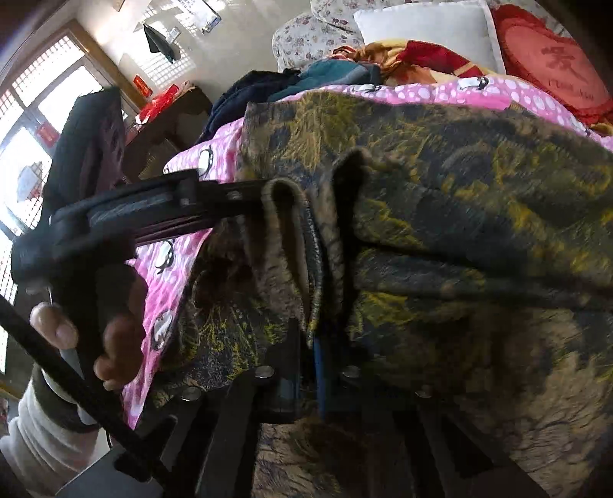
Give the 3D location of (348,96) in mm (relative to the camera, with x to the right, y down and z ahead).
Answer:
(34, -126, 142)

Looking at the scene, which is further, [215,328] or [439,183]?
[215,328]

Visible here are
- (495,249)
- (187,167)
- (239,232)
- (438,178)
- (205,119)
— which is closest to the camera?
(495,249)

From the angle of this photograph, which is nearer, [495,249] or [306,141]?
[495,249]

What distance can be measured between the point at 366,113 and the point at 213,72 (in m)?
1.668

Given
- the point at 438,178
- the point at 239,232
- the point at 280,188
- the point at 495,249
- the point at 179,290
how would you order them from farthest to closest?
the point at 179,290
the point at 239,232
the point at 280,188
the point at 438,178
the point at 495,249

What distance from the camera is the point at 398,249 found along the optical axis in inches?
4.41

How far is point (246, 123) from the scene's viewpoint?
19.9 centimetres

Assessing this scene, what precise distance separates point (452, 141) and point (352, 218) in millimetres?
75

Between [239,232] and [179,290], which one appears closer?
[239,232]

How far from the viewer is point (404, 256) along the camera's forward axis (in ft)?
0.361

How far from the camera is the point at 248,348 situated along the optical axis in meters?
0.144

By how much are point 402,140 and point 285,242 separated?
0.309 ft

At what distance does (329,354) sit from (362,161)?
0.346ft

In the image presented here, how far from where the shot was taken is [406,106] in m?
0.127

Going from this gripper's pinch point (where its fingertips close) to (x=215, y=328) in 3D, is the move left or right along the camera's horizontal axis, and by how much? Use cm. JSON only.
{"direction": "left", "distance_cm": 6.2}

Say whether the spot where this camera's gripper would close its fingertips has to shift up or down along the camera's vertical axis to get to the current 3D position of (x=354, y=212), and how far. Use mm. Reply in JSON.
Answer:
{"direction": "up", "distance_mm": 65}

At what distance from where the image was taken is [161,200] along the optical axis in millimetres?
85

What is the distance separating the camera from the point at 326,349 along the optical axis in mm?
90

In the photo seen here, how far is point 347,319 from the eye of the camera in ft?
0.392

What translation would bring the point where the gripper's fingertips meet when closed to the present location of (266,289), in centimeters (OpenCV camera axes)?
(-2.4, -2.0, 1.9)

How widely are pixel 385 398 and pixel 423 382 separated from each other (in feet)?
0.150

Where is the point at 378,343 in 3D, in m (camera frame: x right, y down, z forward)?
(0.038, 0.040, 0.109)

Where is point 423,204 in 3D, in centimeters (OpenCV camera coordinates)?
(5.9, -2.9, 10.2)

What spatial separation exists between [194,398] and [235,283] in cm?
10.8

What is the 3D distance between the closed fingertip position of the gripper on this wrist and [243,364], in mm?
51

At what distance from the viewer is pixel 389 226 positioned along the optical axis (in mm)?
113
